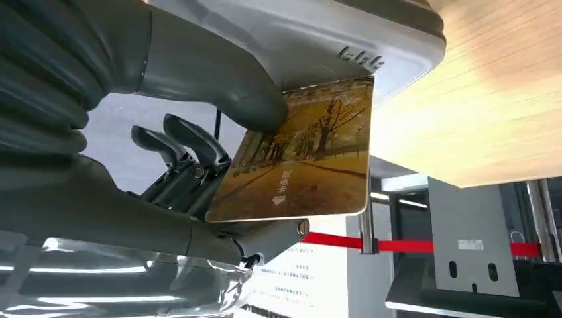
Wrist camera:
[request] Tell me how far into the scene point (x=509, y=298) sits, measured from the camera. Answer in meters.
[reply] 0.820 m
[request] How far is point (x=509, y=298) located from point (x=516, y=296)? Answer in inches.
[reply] 0.7 in
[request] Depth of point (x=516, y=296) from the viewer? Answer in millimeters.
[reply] 808 mm
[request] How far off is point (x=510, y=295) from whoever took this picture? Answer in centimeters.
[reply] 81.5 cm
